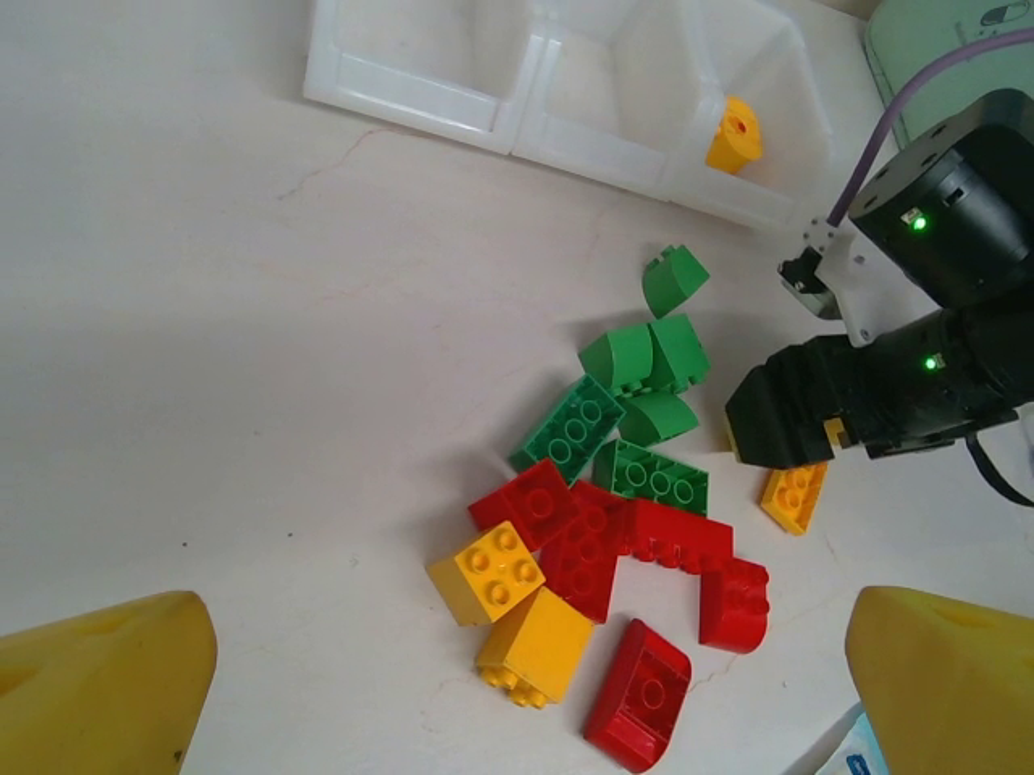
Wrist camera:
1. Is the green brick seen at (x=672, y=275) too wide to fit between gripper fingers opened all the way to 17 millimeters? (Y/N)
Y
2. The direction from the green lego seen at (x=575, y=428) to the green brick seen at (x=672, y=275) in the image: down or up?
up
